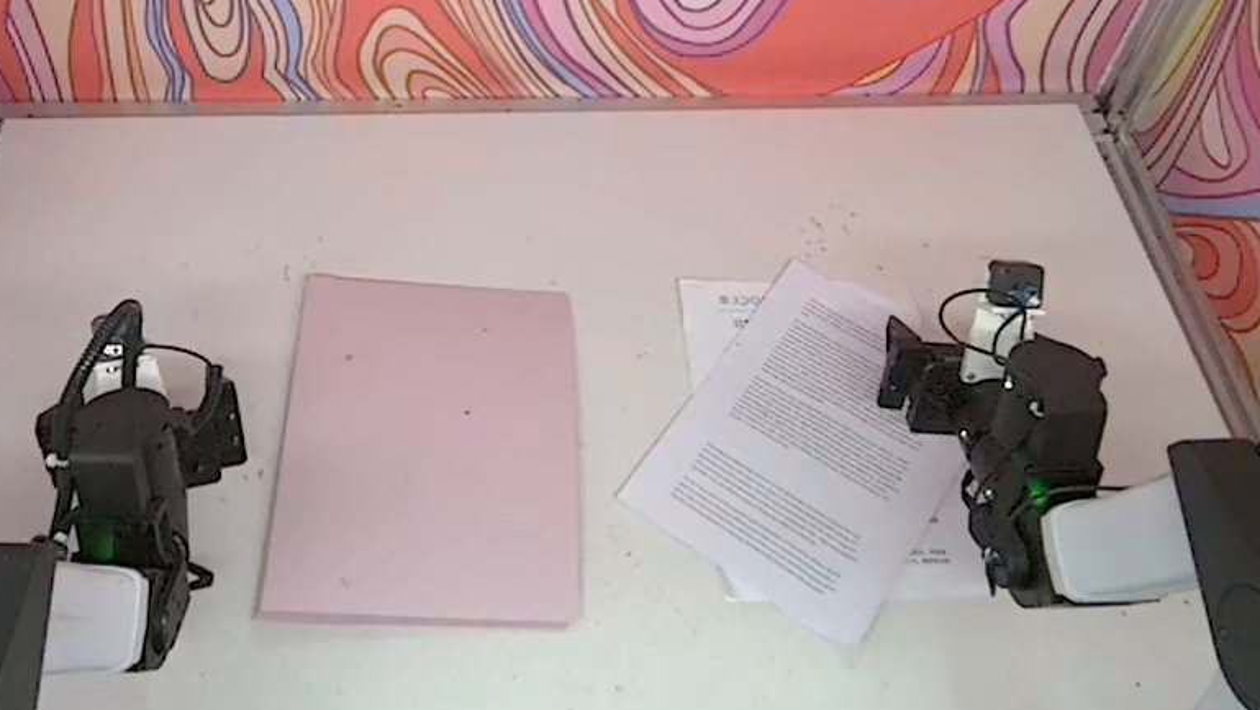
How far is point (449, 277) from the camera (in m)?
1.091
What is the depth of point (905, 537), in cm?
93.3
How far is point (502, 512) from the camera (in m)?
0.939
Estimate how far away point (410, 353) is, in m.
1.039
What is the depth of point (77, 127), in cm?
127.0
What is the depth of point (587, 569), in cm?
91.7
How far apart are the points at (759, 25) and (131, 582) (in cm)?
82.7
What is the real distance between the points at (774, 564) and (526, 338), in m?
0.279
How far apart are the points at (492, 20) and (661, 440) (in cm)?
46.1
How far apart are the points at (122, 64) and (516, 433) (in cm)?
57.8
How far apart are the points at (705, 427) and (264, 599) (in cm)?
37.8
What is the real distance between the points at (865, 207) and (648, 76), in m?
0.264
